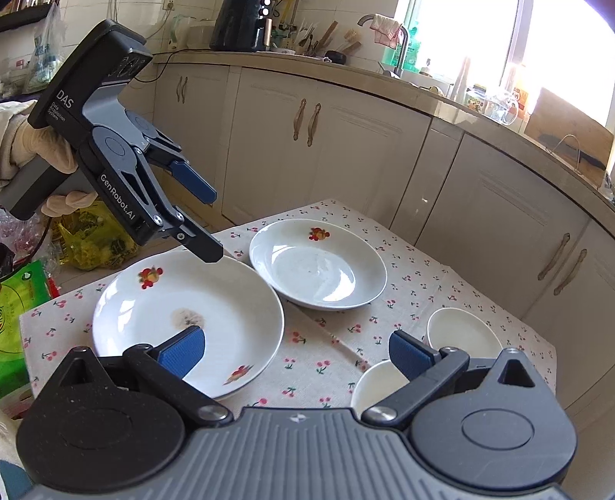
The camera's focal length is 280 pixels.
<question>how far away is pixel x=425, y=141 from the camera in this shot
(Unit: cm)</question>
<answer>61.8 cm.</answer>
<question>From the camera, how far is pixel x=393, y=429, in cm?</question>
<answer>5.1 cm.</answer>
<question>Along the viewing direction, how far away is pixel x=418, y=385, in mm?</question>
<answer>68 mm.</answer>
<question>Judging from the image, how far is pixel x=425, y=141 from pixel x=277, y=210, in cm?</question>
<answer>59.9 cm.</answer>
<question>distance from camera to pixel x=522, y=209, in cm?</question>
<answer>50.9 cm.</answer>
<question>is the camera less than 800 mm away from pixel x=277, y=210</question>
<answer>Nope.</answer>
